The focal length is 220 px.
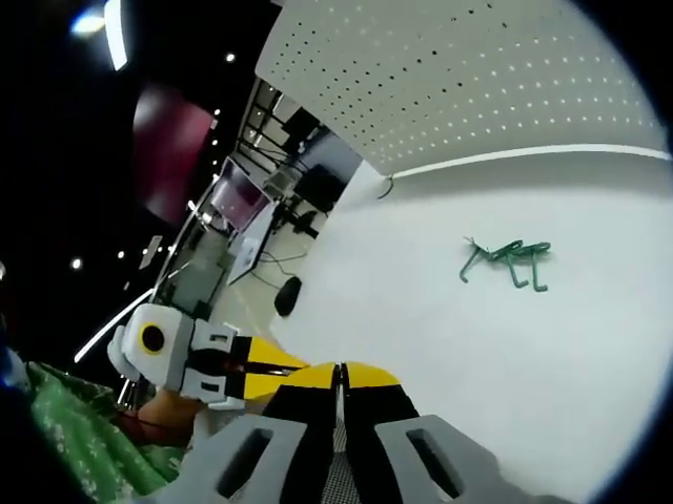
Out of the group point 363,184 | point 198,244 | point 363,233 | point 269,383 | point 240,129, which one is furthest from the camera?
point 198,244

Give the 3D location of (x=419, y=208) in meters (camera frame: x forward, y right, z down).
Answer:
(0.337, 0.127, -0.083)

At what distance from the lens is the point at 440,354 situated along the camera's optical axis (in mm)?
194

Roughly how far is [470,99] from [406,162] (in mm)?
195

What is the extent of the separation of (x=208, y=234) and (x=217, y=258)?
0.728m

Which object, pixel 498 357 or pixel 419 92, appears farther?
pixel 419 92

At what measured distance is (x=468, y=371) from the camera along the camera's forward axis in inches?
6.33

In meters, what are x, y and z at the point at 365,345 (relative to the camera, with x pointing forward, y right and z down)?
(0.277, 0.033, 0.114)

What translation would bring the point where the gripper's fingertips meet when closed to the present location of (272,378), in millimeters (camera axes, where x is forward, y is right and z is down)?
(2, -57, 25)

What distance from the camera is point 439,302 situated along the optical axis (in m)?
0.228

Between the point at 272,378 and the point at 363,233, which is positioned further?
the point at 363,233

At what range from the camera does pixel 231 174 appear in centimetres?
67.3

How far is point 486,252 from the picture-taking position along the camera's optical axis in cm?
19.8

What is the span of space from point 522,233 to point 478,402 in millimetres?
175

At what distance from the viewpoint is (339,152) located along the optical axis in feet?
6.954

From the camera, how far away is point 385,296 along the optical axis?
298 mm

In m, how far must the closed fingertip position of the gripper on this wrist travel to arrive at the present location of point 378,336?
0.153

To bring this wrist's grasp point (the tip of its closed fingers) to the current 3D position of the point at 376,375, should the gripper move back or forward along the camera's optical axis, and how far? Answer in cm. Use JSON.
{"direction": "back", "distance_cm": 3.9}

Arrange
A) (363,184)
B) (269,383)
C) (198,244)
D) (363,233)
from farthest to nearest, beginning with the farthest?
(198,244) > (363,184) > (363,233) > (269,383)

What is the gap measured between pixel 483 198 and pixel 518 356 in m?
0.201

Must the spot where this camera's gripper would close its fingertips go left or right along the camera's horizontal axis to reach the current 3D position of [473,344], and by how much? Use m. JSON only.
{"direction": "right", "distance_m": 0.114}

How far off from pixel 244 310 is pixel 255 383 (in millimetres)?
4100

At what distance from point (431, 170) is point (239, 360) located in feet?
1.319

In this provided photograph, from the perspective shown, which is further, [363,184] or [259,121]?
[259,121]

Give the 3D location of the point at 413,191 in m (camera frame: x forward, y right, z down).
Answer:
(0.368, 0.130, -0.122)

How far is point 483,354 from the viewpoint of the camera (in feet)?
0.520

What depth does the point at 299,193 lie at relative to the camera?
8.776 ft
